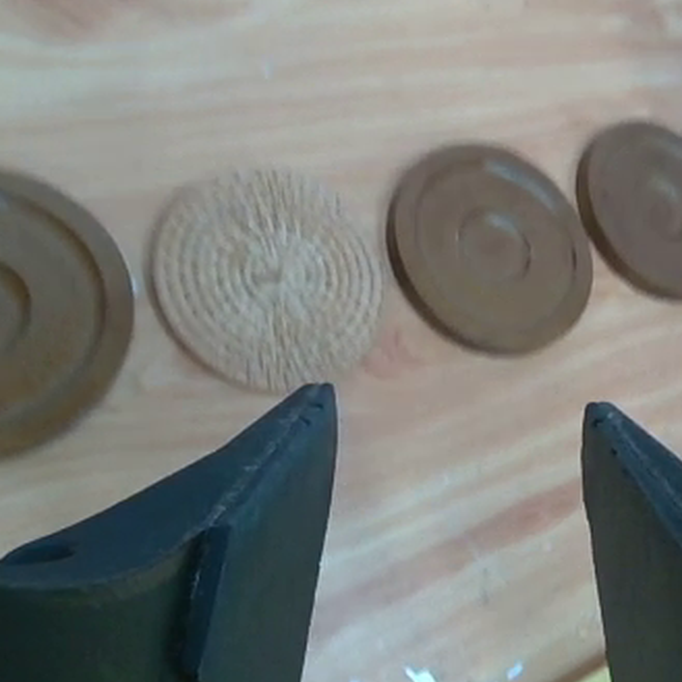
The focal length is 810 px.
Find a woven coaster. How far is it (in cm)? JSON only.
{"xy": [266, 272], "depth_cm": 33.8}
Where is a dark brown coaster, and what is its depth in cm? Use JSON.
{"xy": [658, 208], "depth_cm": 45.8}
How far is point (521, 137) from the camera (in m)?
0.438
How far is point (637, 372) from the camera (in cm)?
42.0
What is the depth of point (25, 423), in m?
0.273
